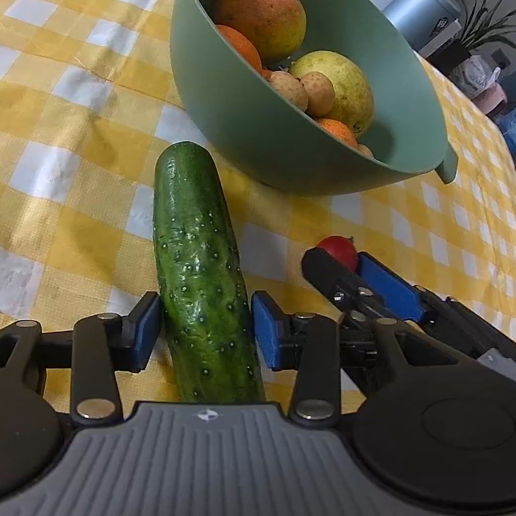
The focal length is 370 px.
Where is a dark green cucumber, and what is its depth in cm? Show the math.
Pixel: (200, 257)
Edge pixels: (158, 282), (240, 268)
Apparent span = √((240 − 158)² + (282 − 268)²) = 83 px
Real span ≈ 3.3 cm
Distance from the camera = focal length × real span / apparent span = 370 × 3.3 / 83 = 14.7 cm
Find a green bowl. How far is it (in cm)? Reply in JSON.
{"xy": [255, 127], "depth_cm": 16.1}
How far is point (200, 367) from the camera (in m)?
0.13
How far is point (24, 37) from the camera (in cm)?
19.2
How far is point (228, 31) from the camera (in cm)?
17.0
